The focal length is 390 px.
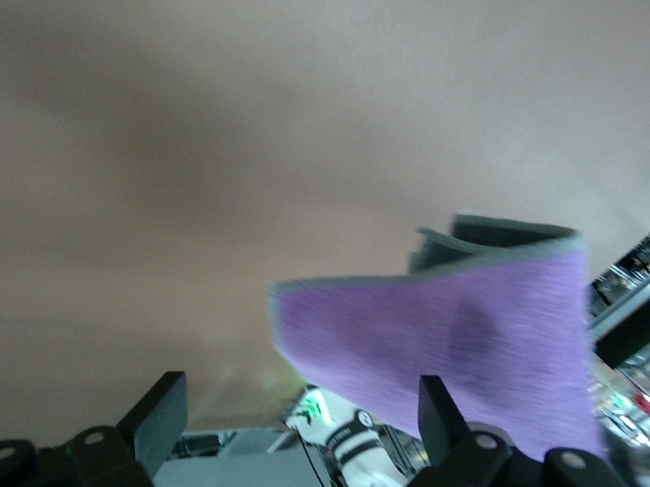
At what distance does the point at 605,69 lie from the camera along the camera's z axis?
65.0cm

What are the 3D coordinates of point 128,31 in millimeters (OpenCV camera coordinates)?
(-188, -204, 368)

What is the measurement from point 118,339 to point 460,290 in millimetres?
599

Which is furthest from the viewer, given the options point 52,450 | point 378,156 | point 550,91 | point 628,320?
point 628,320

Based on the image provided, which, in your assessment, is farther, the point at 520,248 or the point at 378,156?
the point at 378,156

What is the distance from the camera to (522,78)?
59.3cm

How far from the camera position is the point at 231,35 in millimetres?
403

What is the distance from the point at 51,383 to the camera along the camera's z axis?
620 millimetres

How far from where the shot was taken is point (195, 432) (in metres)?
0.894

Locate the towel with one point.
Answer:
(457, 336)

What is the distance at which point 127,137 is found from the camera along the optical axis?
42.7 cm

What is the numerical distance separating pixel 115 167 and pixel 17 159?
0.289 ft

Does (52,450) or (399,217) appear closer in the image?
(52,450)

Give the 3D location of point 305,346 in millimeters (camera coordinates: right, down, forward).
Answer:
(-12, 52, 206)

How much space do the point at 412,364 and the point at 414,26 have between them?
0.436 metres

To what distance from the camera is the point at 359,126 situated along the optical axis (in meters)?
0.535

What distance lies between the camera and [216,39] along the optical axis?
40.0cm
